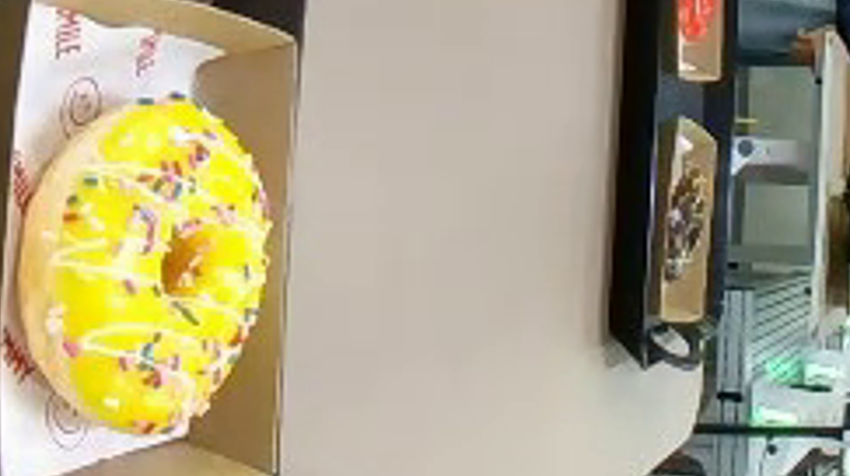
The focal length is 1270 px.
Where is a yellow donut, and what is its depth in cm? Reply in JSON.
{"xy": [145, 222], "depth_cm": 32.2}
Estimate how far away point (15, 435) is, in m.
0.32
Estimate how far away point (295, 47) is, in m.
0.40
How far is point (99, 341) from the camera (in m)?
0.31
